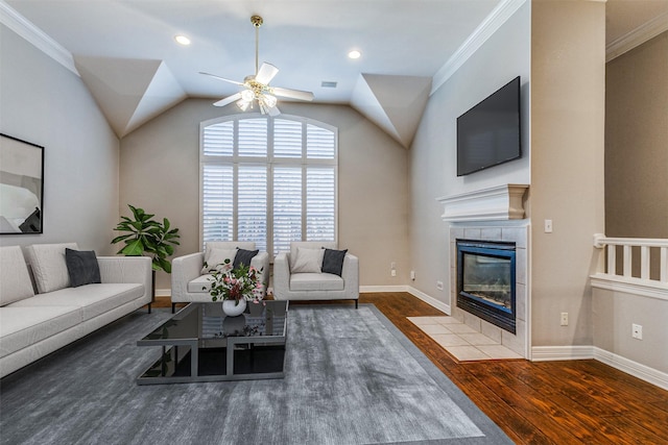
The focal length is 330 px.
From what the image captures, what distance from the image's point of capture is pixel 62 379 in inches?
90.6

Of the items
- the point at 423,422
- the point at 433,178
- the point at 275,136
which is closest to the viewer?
the point at 423,422

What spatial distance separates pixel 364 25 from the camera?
11.2ft

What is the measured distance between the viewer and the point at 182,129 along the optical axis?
5293mm

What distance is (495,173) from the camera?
3297mm

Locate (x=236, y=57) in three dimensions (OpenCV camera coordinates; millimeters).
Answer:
(-1229, -2078, 4098)

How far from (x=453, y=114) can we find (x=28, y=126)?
4.79 metres

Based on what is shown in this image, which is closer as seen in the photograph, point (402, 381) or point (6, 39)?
point (402, 381)

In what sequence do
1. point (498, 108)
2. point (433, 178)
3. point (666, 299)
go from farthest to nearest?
point (433, 178) → point (498, 108) → point (666, 299)

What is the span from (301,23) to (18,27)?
112 inches

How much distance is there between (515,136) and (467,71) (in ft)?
4.44

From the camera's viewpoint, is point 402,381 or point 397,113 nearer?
point 402,381

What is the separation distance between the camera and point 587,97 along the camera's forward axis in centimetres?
279

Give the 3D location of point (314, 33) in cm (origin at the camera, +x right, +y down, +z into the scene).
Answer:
(-21, -208, 358)

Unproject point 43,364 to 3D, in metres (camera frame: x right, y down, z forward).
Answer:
(-2.29, 1.12, 2.56)

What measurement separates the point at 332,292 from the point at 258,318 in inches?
64.1

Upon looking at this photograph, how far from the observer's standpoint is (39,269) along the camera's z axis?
10.4 feet

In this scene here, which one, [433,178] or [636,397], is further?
[433,178]

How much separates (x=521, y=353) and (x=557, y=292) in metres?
0.61

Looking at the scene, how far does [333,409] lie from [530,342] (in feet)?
6.03

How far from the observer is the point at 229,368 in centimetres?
228

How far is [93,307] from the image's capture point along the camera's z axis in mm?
2871

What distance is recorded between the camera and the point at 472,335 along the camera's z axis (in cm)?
333
